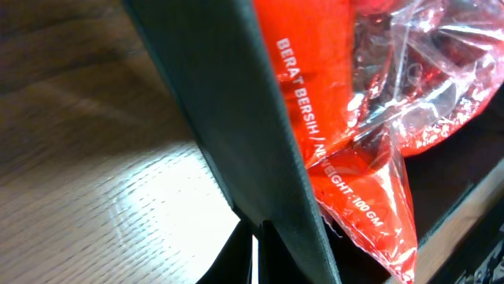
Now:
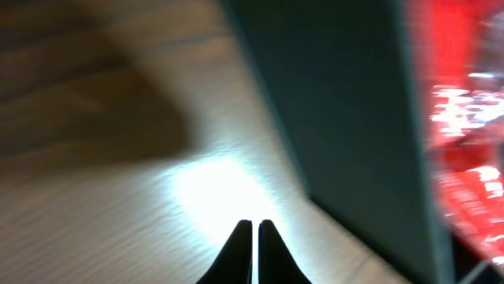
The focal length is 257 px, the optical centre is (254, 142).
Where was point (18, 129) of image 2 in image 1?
out of view
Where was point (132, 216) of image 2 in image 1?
[45, 252]
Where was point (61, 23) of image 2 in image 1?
out of view
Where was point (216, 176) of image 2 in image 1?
[143, 201]
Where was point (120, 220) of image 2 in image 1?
[29, 258]
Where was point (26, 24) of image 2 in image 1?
out of view
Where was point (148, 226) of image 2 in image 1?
[66, 260]
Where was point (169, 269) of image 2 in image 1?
out of view
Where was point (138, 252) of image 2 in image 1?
out of view
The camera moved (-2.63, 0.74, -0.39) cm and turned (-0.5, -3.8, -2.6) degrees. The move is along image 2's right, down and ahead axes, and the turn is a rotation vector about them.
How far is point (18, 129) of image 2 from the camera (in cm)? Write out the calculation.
Same point in image 1: out of view, so can't triangulate
Depth ≈ 8.8 cm
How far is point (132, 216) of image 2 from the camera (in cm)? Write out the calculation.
Same point in image 1: (45, 252)
Lens distortion: small
Corrected for the turn = (45, 252) rotated by (0.5, 3.8, 2.6) degrees = (68, 235)
Parallax in x = 68 − 132 = -64 px
Pixels from centre = 68 − 254 = -186 px
Depth = (focal length × move right − pixels from centre × move ahead) ÷ parallax = (257 × (-2.63) − (-186) × (-0.39)) ÷ (-64) = (-675.91 − 72.54) ÷ (-64) = -748.45 ÷ (-64) = 11.7 cm
